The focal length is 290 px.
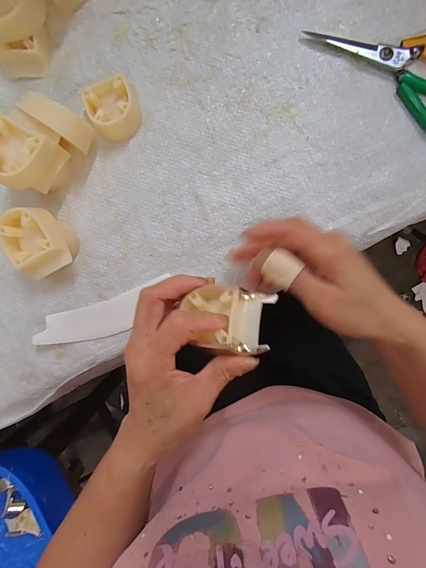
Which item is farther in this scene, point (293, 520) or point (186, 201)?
point (186, 201)

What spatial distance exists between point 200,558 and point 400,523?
122mm

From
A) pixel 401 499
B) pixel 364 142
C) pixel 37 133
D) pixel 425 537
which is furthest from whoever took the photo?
pixel 364 142

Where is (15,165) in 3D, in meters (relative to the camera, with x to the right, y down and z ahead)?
(-0.162, -0.098, 0.237)

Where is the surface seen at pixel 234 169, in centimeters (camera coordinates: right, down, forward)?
(2.0, -11.1, 27.8)

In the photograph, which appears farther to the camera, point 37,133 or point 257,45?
point 257,45

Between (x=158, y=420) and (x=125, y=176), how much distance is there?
225mm

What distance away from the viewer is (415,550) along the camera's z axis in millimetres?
158

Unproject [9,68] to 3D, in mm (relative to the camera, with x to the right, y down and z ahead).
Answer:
(-207, -219, 293)

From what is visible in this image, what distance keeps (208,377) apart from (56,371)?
0.177m

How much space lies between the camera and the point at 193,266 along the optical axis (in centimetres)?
28.2

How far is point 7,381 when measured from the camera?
11.54 inches

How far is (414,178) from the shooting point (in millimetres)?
261

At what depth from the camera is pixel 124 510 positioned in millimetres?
222

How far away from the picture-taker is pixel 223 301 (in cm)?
21.0

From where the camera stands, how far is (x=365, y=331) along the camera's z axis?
196mm

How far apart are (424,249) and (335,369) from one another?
0.786m

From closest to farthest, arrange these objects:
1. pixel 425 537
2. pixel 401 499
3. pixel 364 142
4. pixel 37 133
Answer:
pixel 425 537 < pixel 401 499 < pixel 37 133 < pixel 364 142

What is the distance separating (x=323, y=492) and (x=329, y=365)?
19.3 cm

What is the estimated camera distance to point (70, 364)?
11.35 inches

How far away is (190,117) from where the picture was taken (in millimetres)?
281

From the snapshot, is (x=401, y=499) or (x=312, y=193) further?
(x=312, y=193)

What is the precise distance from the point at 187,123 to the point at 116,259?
15.1 centimetres
